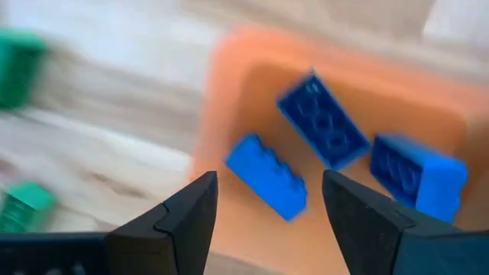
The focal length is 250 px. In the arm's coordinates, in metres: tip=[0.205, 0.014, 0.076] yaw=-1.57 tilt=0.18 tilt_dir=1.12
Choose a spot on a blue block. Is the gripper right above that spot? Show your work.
Blue block: at (252, 160)
Spot straight below the gripper: (282, 129)
Gap right in the picture ~ -0.018 m
Gap up in the picture ~ -0.013 m
Picture right, in the arm's axes = (cos(yaw), sin(yaw)) = (cos(-1.57), sin(-1.57)) = (0.001, -1.000)
Picture up, in the arm's axes = (-sin(yaw), cos(yaw)) = (1.000, 0.001)
Move = gap right * picture right + gap up * picture up = -0.018 * (0.001, -1.000) + (-0.013) * (1.000, 0.001) = (-0.013, 0.018) m
Goal = tip + move = (0.205, 0.014) + (-0.013, 0.018) = (0.192, 0.032) m
Distance to move = sqrt((-0.013)**2 + 0.018**2) = 0.022 m
Lined up (within 0.02 m)? 0.022 >= 0.02, so no
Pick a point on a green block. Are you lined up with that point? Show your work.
Green block: at (29, 202)
Spot straight below the gripper: (282, 129)
Gap right in the picture ~ -0.217 m
Gap up in the picture ~ -0.067 m
Picture right, in the arm's axes = (cos(yaw), sin(yaw)) = (cos(-1.57), sin(-1.57)) = (0.001, -1.000)
Picture up, in the arm's axes = (-sin(yaw), cos(yaw)) = (1.000, 0.001)
Move = gap right * picture right + gap up * picture up = -0.217 * (0.001, -1.000) + (-0.067) * (1.000, 0.001) = (-0.067, 0.217) m
Goal = tip + move = (0.205, 0.014) + (-0.067, 0.217) = (0.138, 0.231) m
Distance to move = sqrt((-0.067)**2 + 0.217**2) = 0.227 m
Lined up (within 0.02 m)? 0.227 >= 0.02, so no
